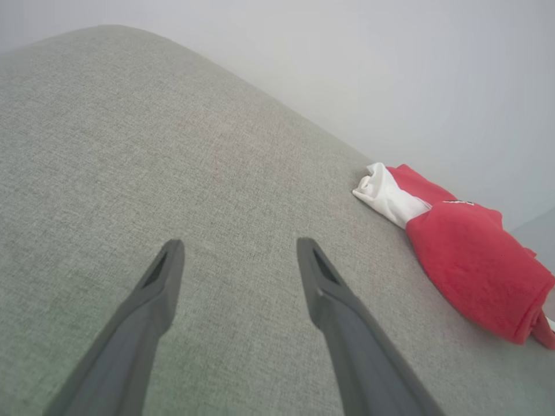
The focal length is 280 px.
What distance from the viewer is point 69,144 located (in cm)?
18.2

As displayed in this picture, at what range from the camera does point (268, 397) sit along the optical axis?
14.8 cm

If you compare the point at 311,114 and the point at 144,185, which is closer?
the point at 144,185

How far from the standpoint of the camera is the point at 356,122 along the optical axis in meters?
0.622

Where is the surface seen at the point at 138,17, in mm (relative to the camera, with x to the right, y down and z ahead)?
(-275, -382, 541)

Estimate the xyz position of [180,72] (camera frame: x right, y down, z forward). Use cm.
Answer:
(-11.2, -15.7, 32.1)

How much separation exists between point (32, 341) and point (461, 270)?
316 millimetres

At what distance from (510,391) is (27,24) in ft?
3.298

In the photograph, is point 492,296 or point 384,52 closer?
point 492,296

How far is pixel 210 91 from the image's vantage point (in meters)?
0.320

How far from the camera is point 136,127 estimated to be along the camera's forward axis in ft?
0.729

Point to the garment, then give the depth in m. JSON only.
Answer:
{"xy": [471, 260], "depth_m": 0.263}

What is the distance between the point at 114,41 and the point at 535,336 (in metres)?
0.578

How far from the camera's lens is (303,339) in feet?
0.583

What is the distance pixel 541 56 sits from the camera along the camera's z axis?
0.519 m

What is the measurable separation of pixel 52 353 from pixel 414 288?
270mm

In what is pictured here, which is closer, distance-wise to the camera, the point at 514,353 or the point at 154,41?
the point at 514,353

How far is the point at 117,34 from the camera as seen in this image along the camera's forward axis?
33.1 centimetres
